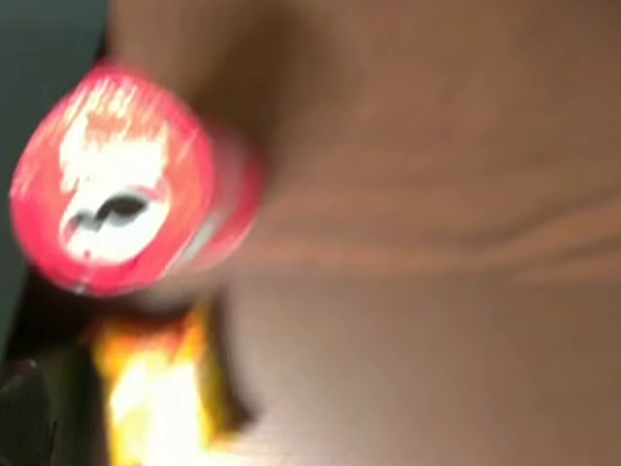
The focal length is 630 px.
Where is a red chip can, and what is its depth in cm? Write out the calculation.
Position in the image: (138, 181)
Opposite edges: (70, 288), (190, 108)
Apparent span = sqrt((190 - 70)^2 + (288 - 108)^2) = 216 px
Real span ≈ 7.8 cm
Depth = focal length * real span / apparent span = 630 * 7.8 / 216 = 22.8 cm
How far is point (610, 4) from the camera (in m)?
0.315
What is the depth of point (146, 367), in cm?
29.4
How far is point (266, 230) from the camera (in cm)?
31.9
